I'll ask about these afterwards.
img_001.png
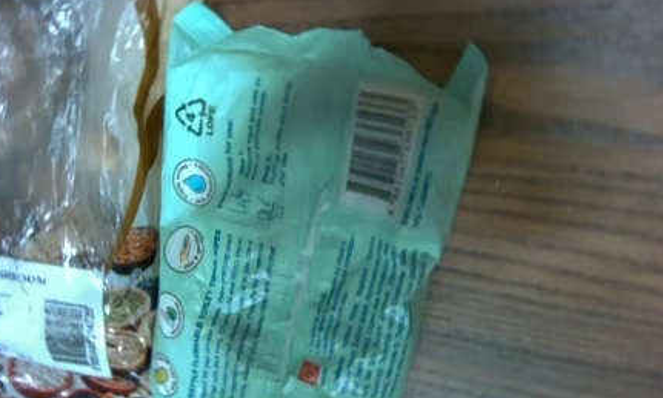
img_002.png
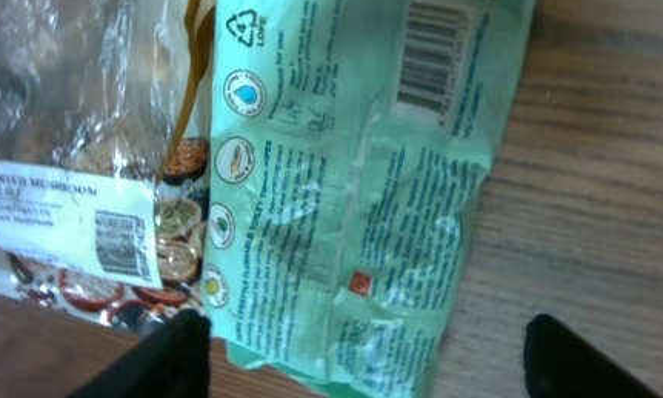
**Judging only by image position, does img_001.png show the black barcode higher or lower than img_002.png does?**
lower

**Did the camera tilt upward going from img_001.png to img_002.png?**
no

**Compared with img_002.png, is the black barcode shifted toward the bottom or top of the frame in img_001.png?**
bottom

